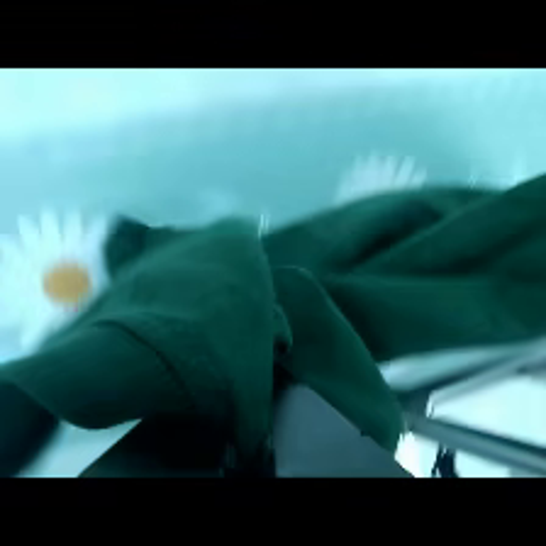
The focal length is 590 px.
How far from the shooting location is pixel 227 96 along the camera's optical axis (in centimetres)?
52.1

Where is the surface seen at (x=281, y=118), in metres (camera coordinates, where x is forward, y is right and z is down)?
(0.537, 0.025, -0.151)

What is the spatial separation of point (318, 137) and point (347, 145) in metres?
0.03

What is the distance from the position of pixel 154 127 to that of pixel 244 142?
0.08 metres

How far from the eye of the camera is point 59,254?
45.8 centimetres

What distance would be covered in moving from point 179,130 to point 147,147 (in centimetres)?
3.2

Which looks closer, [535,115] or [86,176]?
[86,176]

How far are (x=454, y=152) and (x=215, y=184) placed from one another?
262 mm

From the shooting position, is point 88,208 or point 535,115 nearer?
point 88,208

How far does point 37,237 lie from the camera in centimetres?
45.3

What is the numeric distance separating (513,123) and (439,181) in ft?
0.41

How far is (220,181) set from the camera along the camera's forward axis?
0.51m

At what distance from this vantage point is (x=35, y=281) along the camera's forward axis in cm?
45.0

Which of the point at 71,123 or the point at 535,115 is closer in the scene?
the point at 71,123

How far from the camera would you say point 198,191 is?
0.50 meters

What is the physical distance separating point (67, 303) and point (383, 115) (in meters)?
0.35

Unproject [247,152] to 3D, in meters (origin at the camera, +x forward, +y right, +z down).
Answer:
(0.521, -0.006, -0.116)

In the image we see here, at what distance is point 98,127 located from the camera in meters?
0.48

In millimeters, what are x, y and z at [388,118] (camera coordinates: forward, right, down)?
(578, 133, -162)

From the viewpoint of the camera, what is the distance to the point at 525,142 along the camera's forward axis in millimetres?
637

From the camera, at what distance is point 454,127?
0.60 meters
